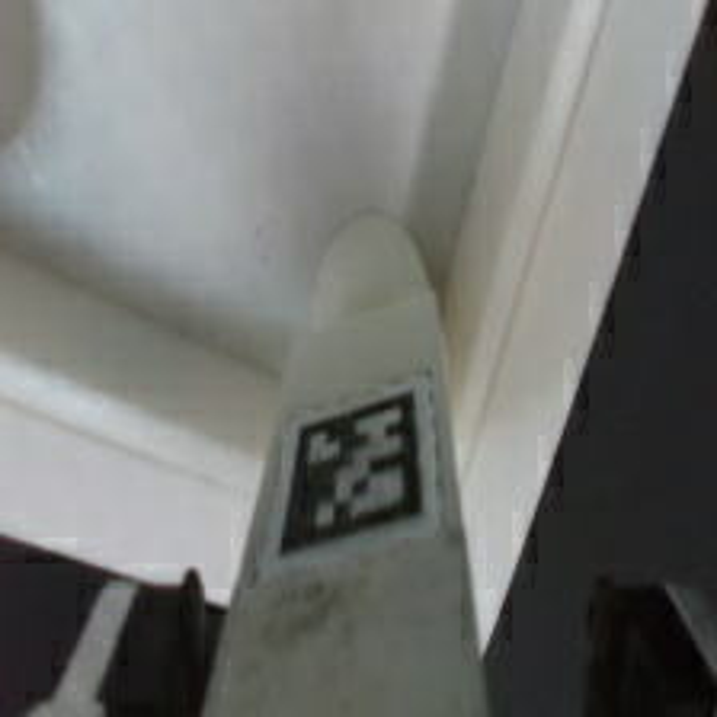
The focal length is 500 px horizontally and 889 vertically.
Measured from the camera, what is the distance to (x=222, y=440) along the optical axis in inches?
4.94

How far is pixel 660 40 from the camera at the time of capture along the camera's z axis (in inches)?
4.20

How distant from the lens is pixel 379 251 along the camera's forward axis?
0.13m

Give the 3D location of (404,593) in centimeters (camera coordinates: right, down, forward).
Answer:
(0.5, 1.6, 6.1)

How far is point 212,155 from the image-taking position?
129 mm

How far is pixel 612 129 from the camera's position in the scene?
11.1 cm

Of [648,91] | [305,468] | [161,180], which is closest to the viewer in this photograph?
[305,468]

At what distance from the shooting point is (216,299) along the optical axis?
0.454 feet

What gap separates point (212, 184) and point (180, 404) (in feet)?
0.11

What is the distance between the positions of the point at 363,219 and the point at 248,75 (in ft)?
0.12

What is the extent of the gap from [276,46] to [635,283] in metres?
0.11

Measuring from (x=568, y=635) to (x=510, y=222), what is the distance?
0.11 meters

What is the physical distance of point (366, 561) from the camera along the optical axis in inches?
2.56

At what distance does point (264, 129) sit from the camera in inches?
5.06

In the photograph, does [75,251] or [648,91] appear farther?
[75,251]

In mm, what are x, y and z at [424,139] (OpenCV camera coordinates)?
(16, -32, 134)

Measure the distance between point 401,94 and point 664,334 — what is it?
96 millimetres

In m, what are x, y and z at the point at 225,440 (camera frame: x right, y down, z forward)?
(-0.034, 0.012, 0.126)

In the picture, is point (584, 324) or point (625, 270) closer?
point (584, 324)

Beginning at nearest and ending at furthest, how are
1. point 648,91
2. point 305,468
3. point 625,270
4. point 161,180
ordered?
point 305,468
point 648,91
point 161,180
point 625,270

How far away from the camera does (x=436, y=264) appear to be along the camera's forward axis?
0.14 meters

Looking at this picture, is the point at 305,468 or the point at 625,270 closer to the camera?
the point at 305,468

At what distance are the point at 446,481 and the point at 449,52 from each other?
0.261 feet
